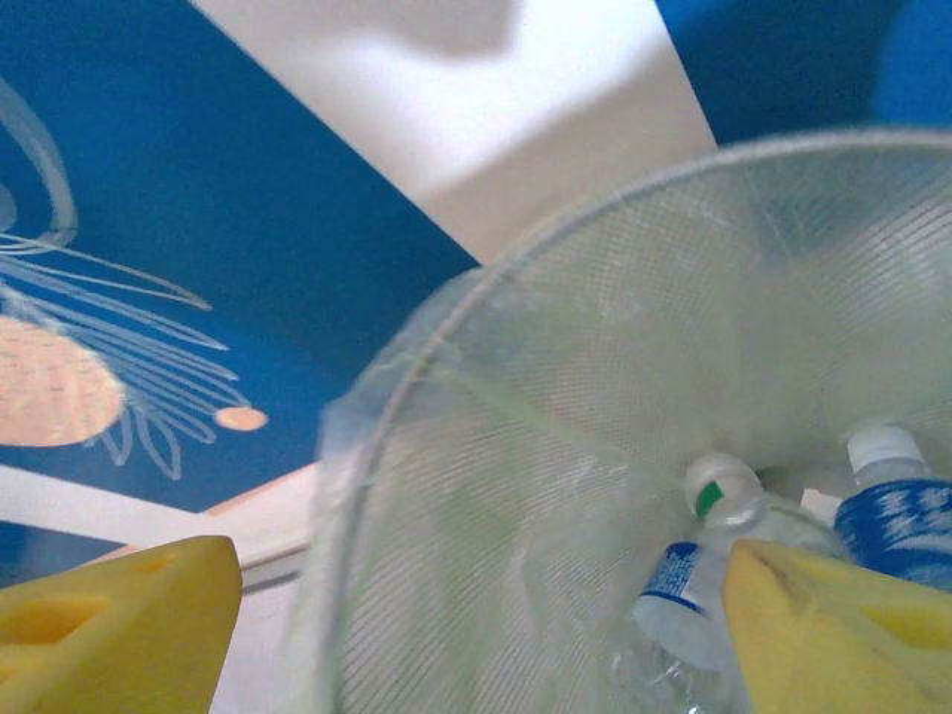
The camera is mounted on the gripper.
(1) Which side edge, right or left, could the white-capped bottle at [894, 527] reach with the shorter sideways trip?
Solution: right
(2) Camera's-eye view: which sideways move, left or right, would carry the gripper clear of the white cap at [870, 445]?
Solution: left
